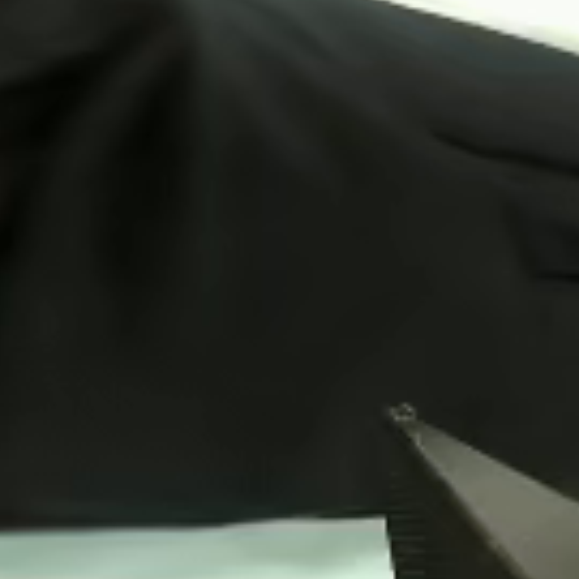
The surface at (x=126, y=563) and the surface at (x=521, y=96) are 21.1 cm apart.
In the real scene, the surface at (x=328, y=542) and the surface at (x=542, y=96) are separated by 17.6 cm, point to point.
The distance from the surface at (x=190, y=568) to the surface at (x=182, y=551) is 0.6 cm.
